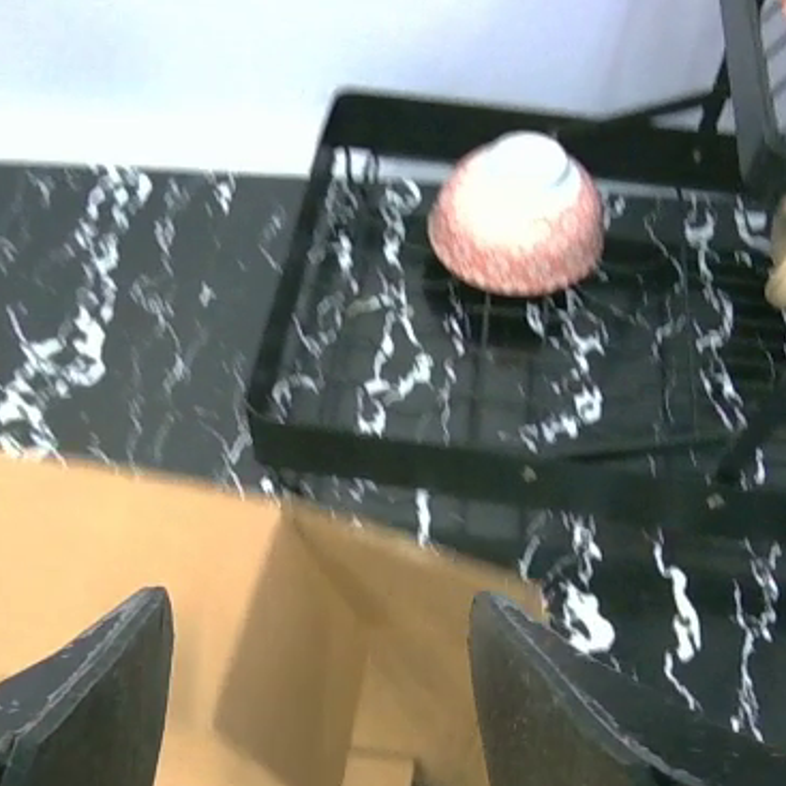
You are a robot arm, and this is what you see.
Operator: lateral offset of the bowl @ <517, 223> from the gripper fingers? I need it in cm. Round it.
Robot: 12 to the right
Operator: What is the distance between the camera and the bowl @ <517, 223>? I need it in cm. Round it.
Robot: 52
